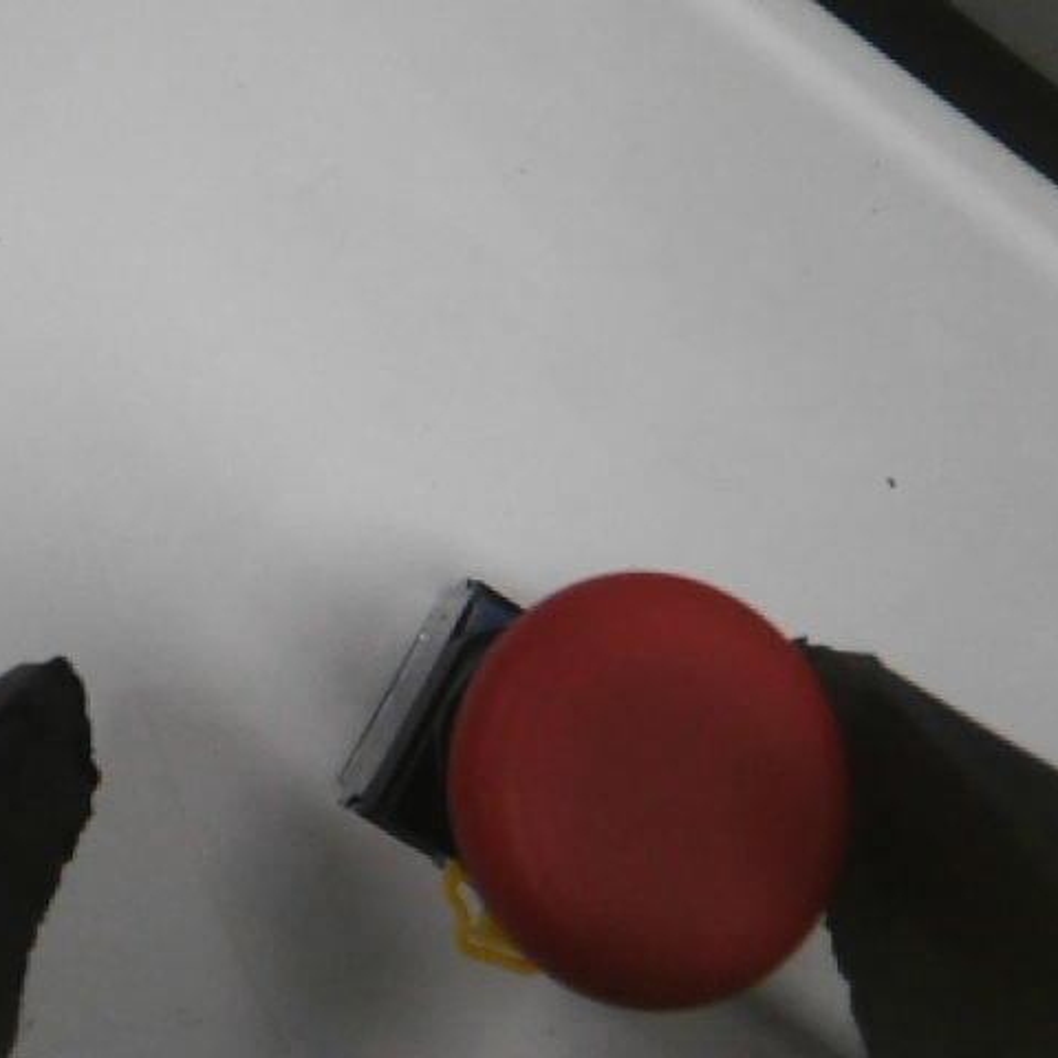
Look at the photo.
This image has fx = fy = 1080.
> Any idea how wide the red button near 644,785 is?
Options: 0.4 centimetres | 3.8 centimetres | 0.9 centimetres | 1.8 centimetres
3.8 centimetres
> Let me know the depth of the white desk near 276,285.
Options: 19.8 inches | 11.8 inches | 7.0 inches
7.0 inches
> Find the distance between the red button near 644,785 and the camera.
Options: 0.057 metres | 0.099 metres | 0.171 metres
0.099 metres
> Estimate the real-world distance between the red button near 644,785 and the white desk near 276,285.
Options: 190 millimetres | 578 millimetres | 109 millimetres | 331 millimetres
109 millimetres
